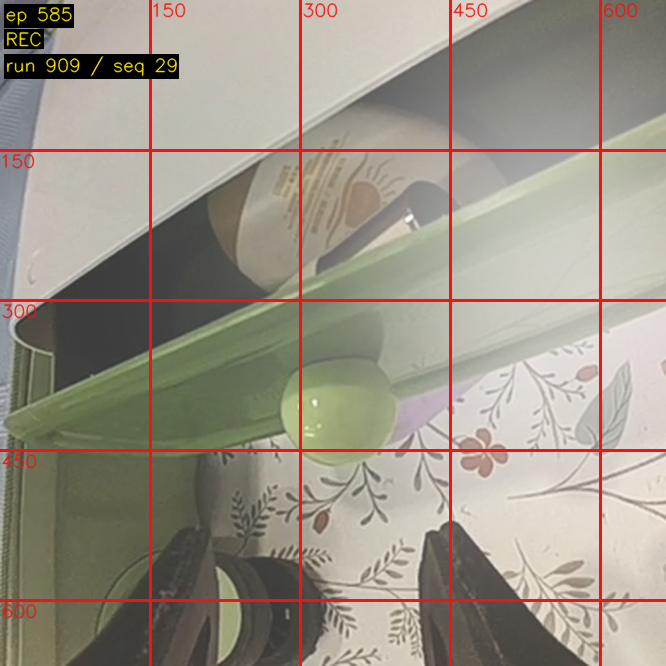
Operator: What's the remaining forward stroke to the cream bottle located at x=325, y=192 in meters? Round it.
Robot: 0.08 meters
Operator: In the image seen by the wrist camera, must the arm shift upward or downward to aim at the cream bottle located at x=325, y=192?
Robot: Up
